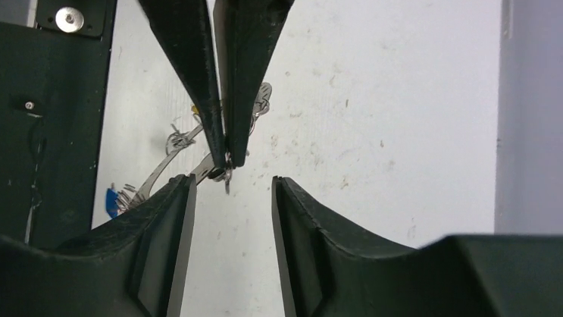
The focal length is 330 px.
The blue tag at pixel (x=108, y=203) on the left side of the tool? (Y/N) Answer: Y
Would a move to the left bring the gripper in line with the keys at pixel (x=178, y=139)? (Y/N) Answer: Y
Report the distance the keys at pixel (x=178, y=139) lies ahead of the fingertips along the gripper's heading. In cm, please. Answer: Roughly 18.5 cm
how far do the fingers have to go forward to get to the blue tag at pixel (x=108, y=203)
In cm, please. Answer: Roughly 11.0 cm
